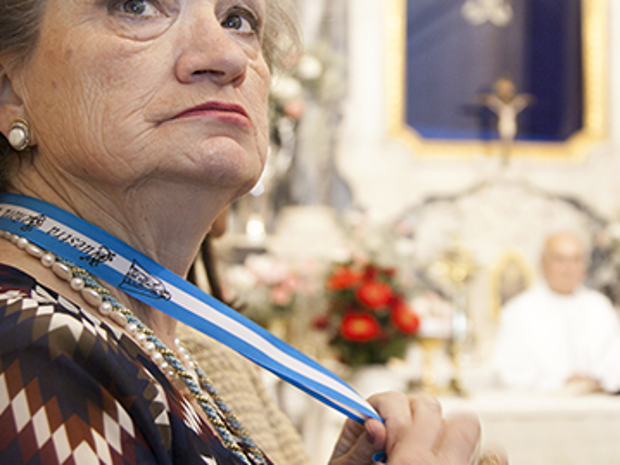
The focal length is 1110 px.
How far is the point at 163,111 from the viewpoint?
1384 millimetres

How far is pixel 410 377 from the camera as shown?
5.35m

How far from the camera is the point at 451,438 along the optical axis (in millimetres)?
1367

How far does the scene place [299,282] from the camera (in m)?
5.61

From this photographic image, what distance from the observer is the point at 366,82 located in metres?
6.77

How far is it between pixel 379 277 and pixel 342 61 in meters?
1.98

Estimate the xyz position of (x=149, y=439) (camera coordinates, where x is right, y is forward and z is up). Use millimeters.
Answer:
(-155, 1112, -202)

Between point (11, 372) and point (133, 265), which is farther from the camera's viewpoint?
point (133, 265)

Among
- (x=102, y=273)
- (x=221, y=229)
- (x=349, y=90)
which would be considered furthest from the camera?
(x=349, y=90)

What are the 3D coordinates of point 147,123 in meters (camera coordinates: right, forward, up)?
(-0.20, 1.38, 0.13)

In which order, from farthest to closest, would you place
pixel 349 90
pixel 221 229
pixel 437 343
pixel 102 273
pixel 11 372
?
pixel 349 90
pixel 437 343
pixel 221 229
pixel 102 273
pixel 11 372

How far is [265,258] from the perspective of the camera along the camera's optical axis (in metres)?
5.75

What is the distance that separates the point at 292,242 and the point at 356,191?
0.54 meters

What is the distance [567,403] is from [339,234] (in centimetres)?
228

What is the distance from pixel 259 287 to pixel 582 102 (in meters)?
2.67

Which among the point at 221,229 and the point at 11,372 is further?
the point at 221,229

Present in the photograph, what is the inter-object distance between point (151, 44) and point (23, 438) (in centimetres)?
57

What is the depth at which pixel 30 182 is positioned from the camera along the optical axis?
1.48m

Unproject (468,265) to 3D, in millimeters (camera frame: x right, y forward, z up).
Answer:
(802, 5556, -166)

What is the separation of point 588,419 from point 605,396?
0.37 metres

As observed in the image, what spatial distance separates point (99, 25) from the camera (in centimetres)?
141

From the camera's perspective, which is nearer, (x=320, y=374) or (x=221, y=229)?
(x=320, y=374)

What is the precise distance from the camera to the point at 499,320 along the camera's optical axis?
20.4 ft
